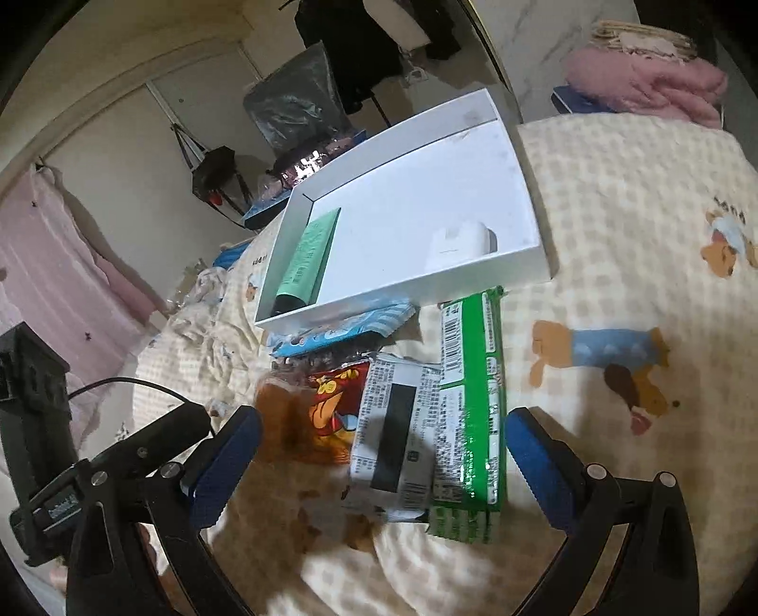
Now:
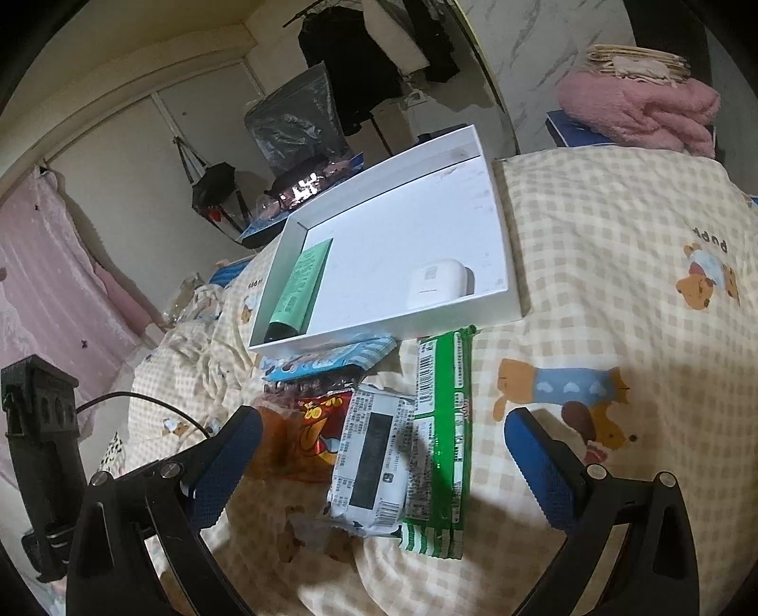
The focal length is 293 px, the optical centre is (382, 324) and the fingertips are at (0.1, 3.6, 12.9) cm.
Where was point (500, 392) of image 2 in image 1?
[536, 356]
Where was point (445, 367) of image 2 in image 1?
[473, 331]
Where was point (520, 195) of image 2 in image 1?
[540, 157]
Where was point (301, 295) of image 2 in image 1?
[309, 266]
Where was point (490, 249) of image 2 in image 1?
[512, 209]
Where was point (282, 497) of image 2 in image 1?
[294, 481]
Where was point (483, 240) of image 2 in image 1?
[504, 200]
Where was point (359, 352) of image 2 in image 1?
[376, 318]
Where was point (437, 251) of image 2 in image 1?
[455, 214]
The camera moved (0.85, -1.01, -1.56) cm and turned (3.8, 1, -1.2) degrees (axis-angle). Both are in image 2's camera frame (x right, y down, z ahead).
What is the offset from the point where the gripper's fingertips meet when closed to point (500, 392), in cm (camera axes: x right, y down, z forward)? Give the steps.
In image 1: (536, 356)
Lens distortion: too large to triangulate
Depth by eye: about 13.4 cm
Right of the camera: about 5.9 cm
Down from the camera: about 3.4 cm
From the fingertips = (right, down, depth) - fingertips = (5.9, 3.4, 13.4) - (0.1, 3.6, 12.9) = (5.8, -0.2, 0.5) cm
Would closing now pinch that exact spot? no
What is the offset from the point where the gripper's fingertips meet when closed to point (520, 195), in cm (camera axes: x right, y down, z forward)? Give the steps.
In image 1: (540, 157)
Lens distortion: too large to triangulate
Depth by eye: about 19.1 cm
Right of the camera: about 10.6 cm
Down from the camera: about -9.9 cm
From the fingertips = (right, down, depth) - fingertips = (10.6, -9.9, 19.1) - (0.1, 3.6, 12.9) = (10.5, -13.5, 6.2) cm
Would closing now pinch that exact spot? no
